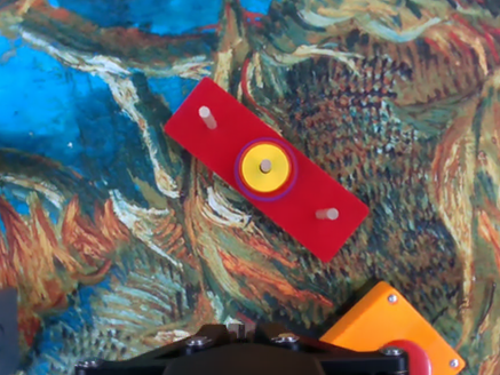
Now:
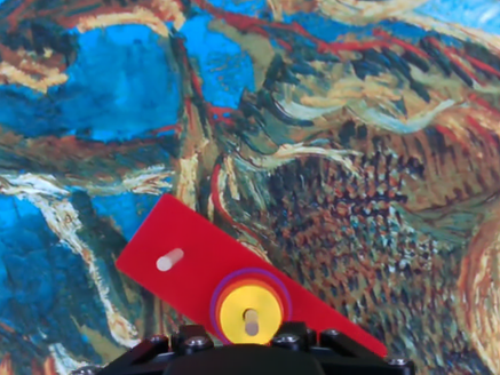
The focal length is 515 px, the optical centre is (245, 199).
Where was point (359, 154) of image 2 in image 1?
[361, 57]
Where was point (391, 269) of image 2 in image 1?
[379, 150]
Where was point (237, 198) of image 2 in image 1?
[261, 86]
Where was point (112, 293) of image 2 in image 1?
[159, 154]
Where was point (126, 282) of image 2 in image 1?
[170, 147]
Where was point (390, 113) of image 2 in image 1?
[388, 26]
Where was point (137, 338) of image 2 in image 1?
[176, 191]
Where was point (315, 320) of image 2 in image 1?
[315, 185]
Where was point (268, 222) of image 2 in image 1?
[284, 107]
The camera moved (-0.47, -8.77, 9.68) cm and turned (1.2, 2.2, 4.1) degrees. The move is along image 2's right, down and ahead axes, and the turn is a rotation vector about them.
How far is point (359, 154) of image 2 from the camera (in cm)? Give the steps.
In image 1: (361, 57)
Lens distortion: small
Without the rotation = (361, 57) rotated by (-1.2, -2.2, -4.1) degrees = (330, 62)
Parallax in y = 62 - 154 = -92 px
Pixels from centre = 62 - 199 = -137 px
Depth = (focal length * move down - pixels from centre * move ahead) / parallax = (515 * (-8.77) - (-137) * 9.68) / (-92) = (-4516.55 - (-1326.16)) / (-92) = -3190.39 / (-92) = 34.7 cm
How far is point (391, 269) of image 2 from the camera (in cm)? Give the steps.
In image 1: (379, 150)
Lens distortion: small
Without the rotation = (379, 150) rotated by (-1.2, -2.2, -4.1) degrees = (354, 153)
Parallax in y = 153 - 269 = -116 px
Pixels from centre = 153 - 199 = -46 px
Depth = (focal length * move down - pixels from centre * move ahead) / parallax = (515 * (-8.77) - (-46) * 9.68) / (-116) = (-4516.55 - (-445.28)) / (-116) = -4071.27 / (-116) = 35.1 cm
